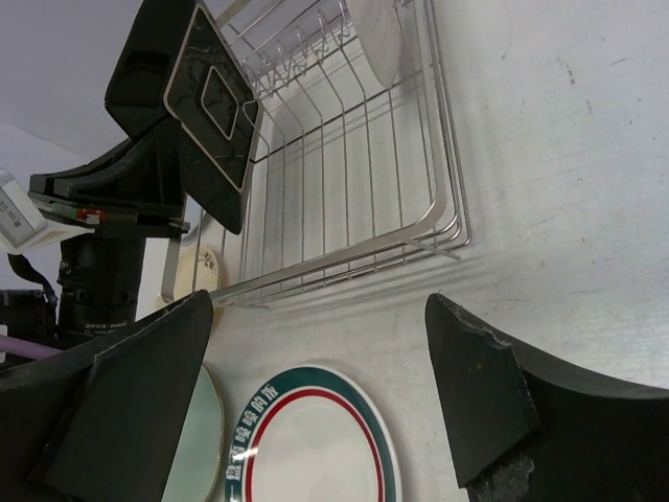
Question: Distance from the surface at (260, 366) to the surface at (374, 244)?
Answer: Approximately 0.255 meters

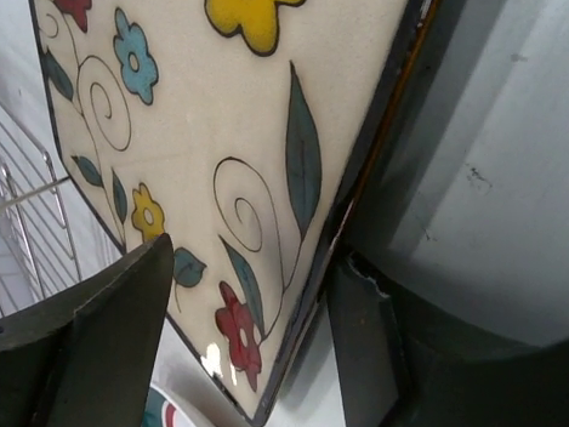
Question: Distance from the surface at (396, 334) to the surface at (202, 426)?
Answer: Approximately 0.217 meters

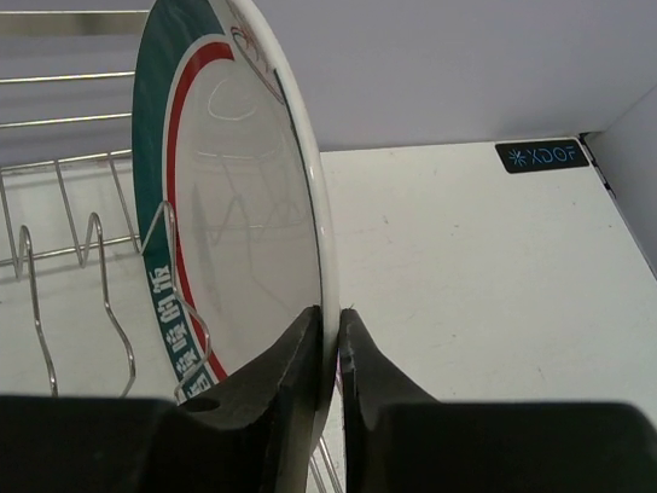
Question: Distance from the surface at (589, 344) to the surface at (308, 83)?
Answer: Approximately 0.301 meters

